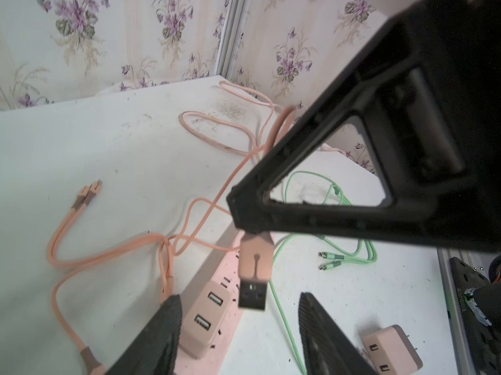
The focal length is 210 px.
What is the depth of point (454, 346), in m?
0.298
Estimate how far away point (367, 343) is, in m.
0.251
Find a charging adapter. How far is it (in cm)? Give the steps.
Location: (200, 324)
Opposite edges: (187, 311), (219, 326)
Size in pixels = √((219 − 187)² + (326 − 311)²) = 35 px
Actual size ≈ 2.5 cm
Distance = focal length × actual size ÷ size in pixels = 210 × 2.5 ÷ 35 = 15.0 cm
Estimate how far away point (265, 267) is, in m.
0.091
